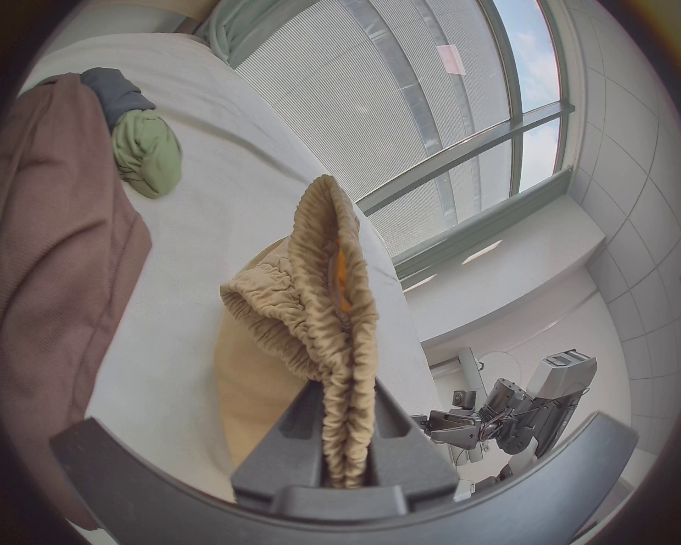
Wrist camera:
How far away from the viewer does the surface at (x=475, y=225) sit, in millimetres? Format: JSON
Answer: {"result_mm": 1582}
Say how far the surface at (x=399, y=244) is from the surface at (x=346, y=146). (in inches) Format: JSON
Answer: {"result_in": 42.3}
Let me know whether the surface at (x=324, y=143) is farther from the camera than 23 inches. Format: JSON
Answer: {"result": true}
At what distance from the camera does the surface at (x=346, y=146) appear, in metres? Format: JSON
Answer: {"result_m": 1.081}
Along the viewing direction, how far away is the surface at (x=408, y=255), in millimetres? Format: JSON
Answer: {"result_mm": 1846}
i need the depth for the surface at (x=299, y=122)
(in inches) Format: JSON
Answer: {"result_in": 35.4}
